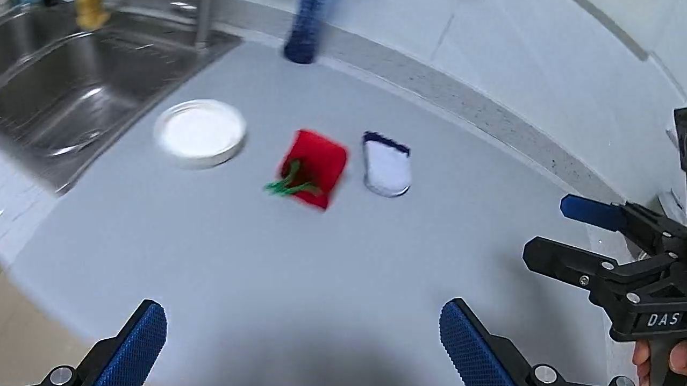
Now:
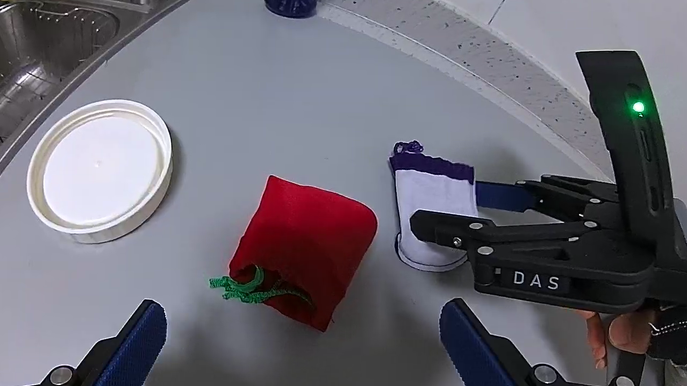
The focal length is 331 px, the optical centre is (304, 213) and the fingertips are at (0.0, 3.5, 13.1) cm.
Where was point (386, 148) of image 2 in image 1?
[360, 134]
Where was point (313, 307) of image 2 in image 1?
[318, 197]
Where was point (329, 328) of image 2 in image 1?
[327, 210]
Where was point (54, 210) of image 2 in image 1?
[173, 150]
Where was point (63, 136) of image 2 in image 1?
[173, 116]
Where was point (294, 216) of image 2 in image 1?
[311, 148]
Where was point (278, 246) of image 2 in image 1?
[301, 162]
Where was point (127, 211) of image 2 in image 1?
[217, 151]
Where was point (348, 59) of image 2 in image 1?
[337, 89]
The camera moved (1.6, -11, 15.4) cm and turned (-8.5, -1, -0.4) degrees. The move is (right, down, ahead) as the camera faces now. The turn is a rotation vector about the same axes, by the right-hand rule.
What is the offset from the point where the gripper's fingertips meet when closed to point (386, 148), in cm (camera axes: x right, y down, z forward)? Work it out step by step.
In image 1: (360, 134)
Lens distortion: small
With the camera's turn undone = (360, 134) rotated by (8.5, 1, 0.4) degrees = (370, 80)
Disparity in y = 80 - 148 = -68 px
Pixels from centre = 80 - 213 = -133 px
Depth = (focal length * move down - pixels from centre * move ahead) / disparity = (331 * (-11) - (-133) * 15.4) / (-68) = (-3641 - (-2048.2)) / (-68) = -1592.8 / (-68) = 23.4 cm
Right of the camera: about 6.0 cm
Down from the camera: about -4.7 cm
From the fingertips = (right, down, depth) - fingertips = (6.0, -4.7, 23.4) - (0.0, 3.5, 13.1) = (6.0, -8.2, 10.3) cm
If I closed now, would that point be between the fingertips? no
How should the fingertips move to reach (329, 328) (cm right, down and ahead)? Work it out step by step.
In image 1: (327, 210)
Lens distortion: small
With the camera's turn undone = (327, 210) rotated by (8.5, 1, 0.4) degrees = (333, 161)
Disparity in y = 161 - 328 = -167 px
Pixels from centre = 161 - 213 = -52 px
Depth = (focal length * move down - pixels from centre * move ahead) / disparity = (331 * (-11) - (-52) * 15.4) / (-167) = (-3641 - (-800.8)) / (-167) = -2840.2 / (-167) = 17.0 cm
Right of the camera: about 1.3 cm
Down from the camera: about 6.2 cm
From the fingertips = (right, down, depth) - fingertips = (1.3, 6.2, 17.0) - (0.0, 3.5, 13.1) = (1.3, 2.7, 3.9) cm
If I closed now, would that point be between the fingertips? no
